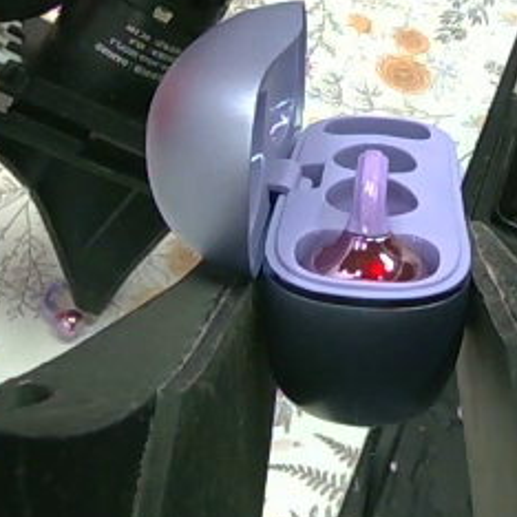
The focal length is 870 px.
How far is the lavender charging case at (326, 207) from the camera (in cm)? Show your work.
Real span ≈ 5.4 cm
Endpoints: (208, 34), (445, 380)
Span in pixels = sqrt((445 - 208)^2 + (380 - 34)^2) = 419 px
Distance from the camera = focal length * real span / span in pixels = 870 * 5.4 / 419 = 11.2 cm
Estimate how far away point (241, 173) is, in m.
0.100
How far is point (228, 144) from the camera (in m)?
0.100
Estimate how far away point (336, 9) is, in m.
0.634
